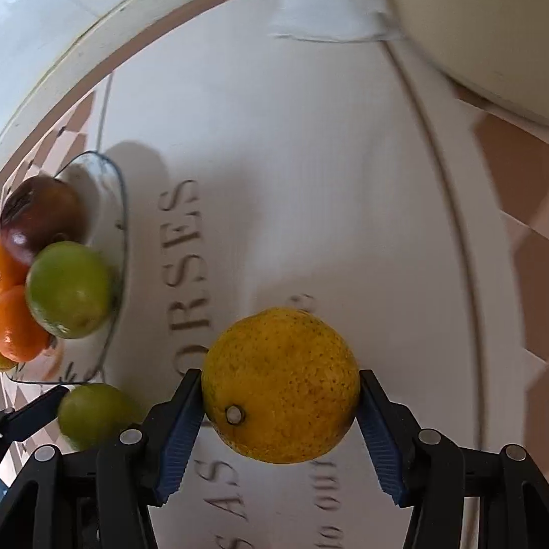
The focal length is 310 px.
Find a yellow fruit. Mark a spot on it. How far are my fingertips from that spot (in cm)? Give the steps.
Where the fingertips would meet: pixel (281, 380), depth ≈ 12.9 cm
Yellow fruit: pixel (282, 375), depth ≈ 9.2 cm
Ahead = object depth - fingertip depth = 9.2 - 12.9 = -3.7 cm
Right of the fingertips ≈ 0.0 cm
Down from the fingertips ≈ -1.2 cm
Total distance = sqrt(ahead^2 + right^2 + down^2) = sqrt((-3.7)^2 + 0.0^2 + (-1.2)^2) = 3.9 cm
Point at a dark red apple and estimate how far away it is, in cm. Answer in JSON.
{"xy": [44, 211], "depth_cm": 14.7}
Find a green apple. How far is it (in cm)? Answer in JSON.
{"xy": [69, 284], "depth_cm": 13.3}
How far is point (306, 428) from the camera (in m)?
0.090
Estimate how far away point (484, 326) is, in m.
0.108
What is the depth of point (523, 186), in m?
0.100
